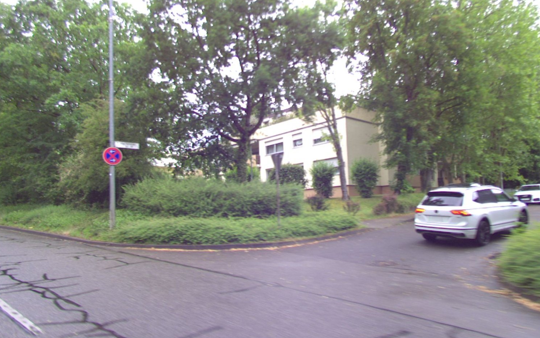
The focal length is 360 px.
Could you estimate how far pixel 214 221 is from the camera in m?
12.1

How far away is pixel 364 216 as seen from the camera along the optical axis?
17.6 m

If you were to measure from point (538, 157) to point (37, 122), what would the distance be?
4871cm

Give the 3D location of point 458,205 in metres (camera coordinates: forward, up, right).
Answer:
(9.63, -0.97, 5.14)

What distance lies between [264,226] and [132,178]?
8.23m

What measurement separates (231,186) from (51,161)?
52.5 ft

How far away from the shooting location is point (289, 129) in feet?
115

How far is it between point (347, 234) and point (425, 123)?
1028 centimetres

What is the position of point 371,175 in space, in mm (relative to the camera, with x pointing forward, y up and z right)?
(22659, -377, 6460)

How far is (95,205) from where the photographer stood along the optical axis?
18547 mm

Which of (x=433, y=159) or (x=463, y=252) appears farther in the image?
(x=433, y=159)

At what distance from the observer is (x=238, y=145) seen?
53.1ft

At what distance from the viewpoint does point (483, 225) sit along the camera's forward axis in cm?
1000

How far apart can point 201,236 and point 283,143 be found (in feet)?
83.7

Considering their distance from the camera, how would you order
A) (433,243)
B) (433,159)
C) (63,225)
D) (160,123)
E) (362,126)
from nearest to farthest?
1. (433,243)
2. (63,225)
3. (160,123)
4. (433,159)
5. (362,126)

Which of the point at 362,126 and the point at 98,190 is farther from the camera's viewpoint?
the point at 362,126

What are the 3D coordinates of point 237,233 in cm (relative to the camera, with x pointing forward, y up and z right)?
(1087, -190, -98)

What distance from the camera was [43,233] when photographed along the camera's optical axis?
1459 cm

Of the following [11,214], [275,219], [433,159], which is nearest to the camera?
[275,219]

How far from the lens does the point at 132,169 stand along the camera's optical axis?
15874 mm

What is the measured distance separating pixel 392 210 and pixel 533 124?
16.1 meters

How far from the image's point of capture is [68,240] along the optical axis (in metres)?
12.7

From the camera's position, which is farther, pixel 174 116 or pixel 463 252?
pixel 174 116
